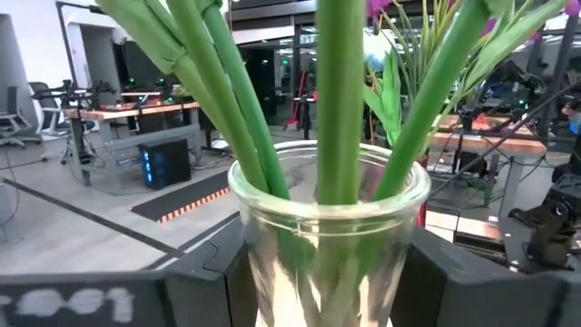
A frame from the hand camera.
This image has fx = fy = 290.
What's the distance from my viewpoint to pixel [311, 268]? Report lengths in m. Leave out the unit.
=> 0.065
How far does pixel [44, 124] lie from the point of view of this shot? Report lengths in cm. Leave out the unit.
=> 385.0
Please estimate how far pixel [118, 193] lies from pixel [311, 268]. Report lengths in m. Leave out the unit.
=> 3.476
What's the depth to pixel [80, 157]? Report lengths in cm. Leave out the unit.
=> 320.3
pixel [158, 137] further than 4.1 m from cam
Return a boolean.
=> False
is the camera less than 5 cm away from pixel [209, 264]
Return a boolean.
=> False
